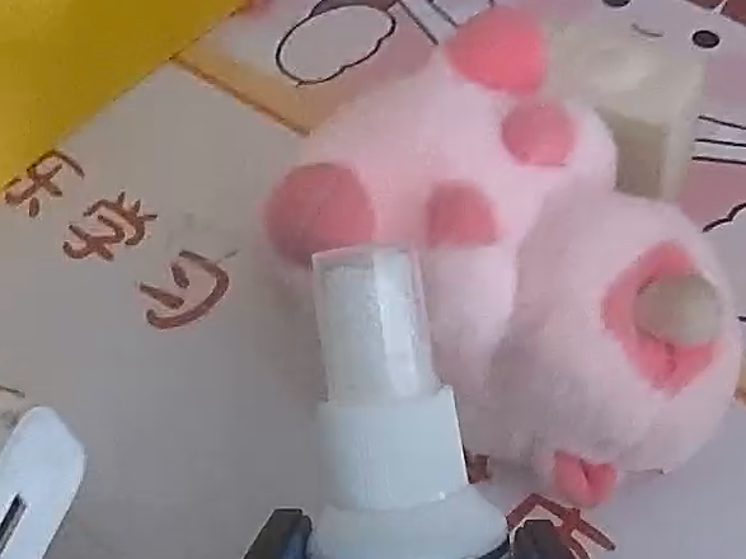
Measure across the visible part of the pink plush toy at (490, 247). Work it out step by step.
Real size: about 9.6 cm
Endpoints: (371, 92), (662, 469)
Size in the image = sqrt((662 - 371)^2 + (469 - 92)^2) = 476 px
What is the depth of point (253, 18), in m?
0.332
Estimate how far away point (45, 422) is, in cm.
15.4
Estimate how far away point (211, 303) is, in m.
0.256
